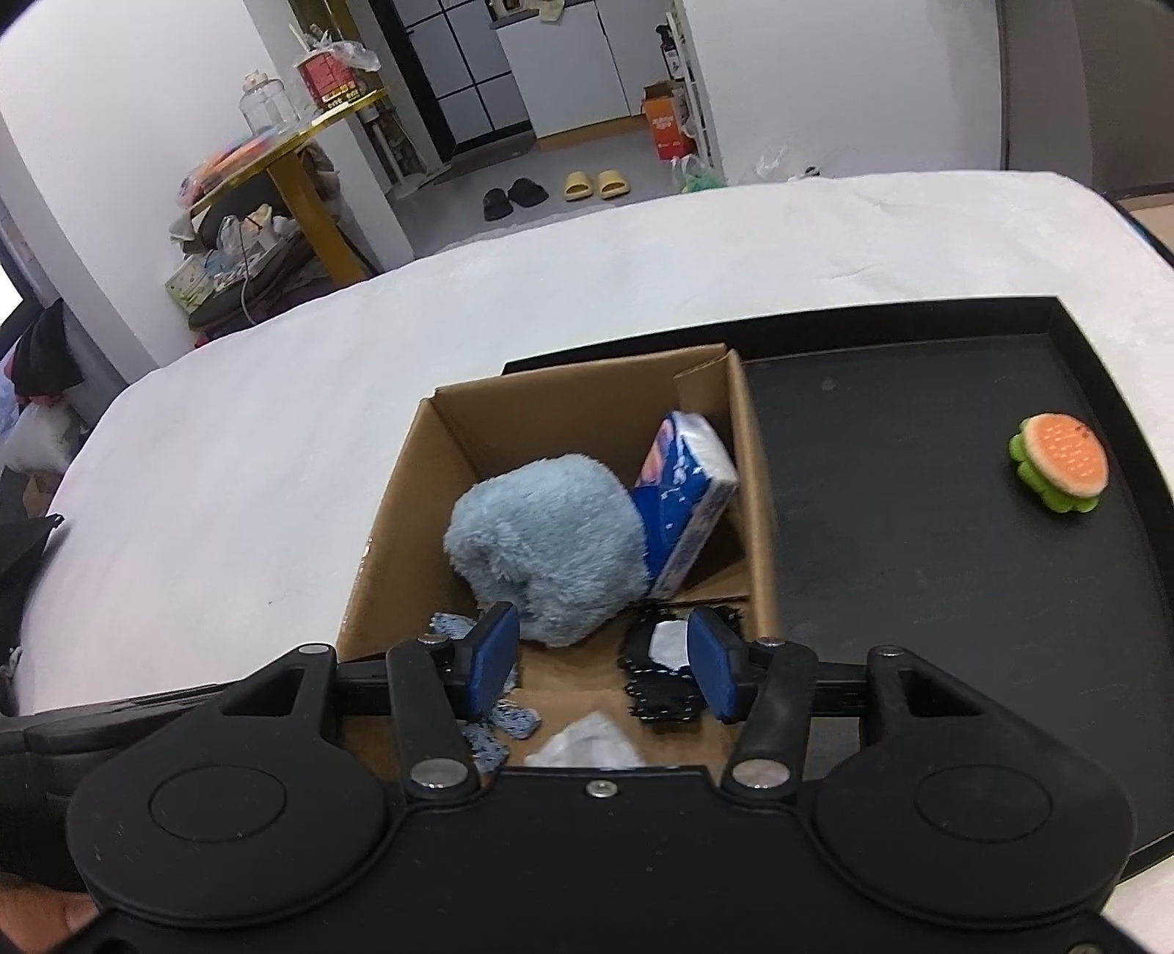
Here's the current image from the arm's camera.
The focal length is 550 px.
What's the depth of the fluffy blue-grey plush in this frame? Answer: 20.8 cm
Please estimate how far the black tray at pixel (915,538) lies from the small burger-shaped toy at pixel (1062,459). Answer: 9.5 cm
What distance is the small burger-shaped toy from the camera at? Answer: 20.8 cm
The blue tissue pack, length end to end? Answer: 6.8 cm
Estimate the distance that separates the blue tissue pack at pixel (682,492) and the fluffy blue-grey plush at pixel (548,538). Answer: 5.7 cm
